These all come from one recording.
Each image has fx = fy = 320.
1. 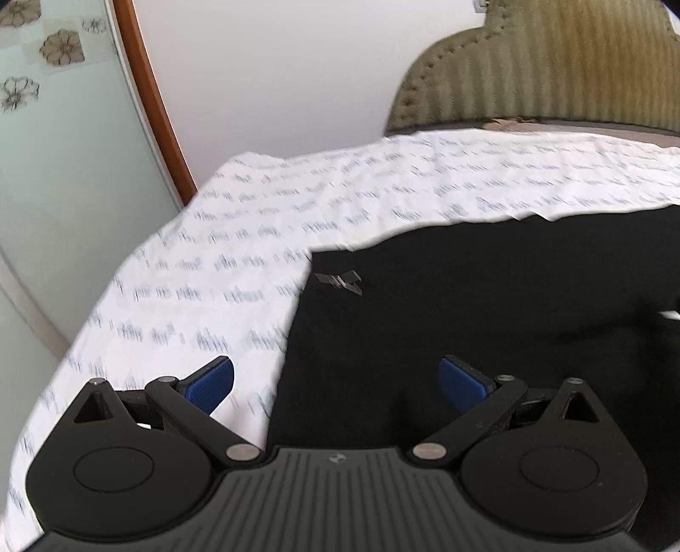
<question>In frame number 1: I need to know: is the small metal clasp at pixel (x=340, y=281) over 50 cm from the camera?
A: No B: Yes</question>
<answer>A</answer>
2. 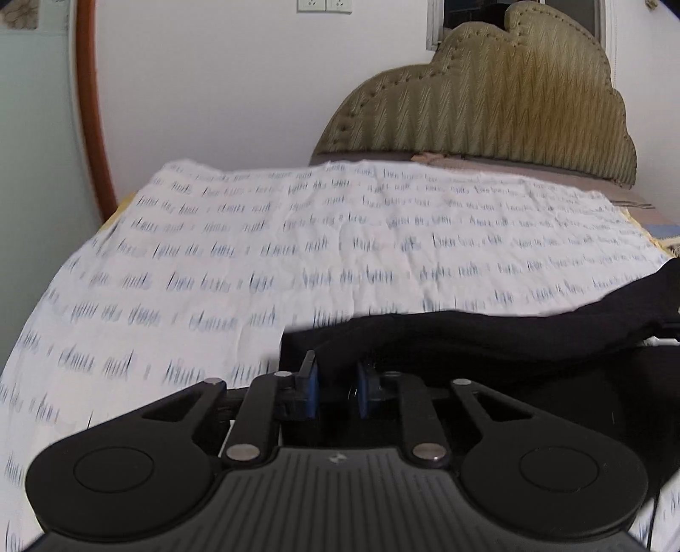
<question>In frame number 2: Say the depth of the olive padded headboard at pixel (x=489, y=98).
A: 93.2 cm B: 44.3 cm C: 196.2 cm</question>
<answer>A</answer>
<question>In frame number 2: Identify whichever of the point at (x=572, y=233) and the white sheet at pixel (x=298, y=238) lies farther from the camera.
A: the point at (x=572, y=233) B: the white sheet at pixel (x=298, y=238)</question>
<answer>A</answer>
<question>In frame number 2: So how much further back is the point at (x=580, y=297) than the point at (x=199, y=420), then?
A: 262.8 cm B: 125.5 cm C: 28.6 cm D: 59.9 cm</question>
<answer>C</answer>
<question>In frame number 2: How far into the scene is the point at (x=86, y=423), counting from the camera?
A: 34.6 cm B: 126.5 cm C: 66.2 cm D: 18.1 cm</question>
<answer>D</answer>
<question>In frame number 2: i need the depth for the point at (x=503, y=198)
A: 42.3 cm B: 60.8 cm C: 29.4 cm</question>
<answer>B</answer>
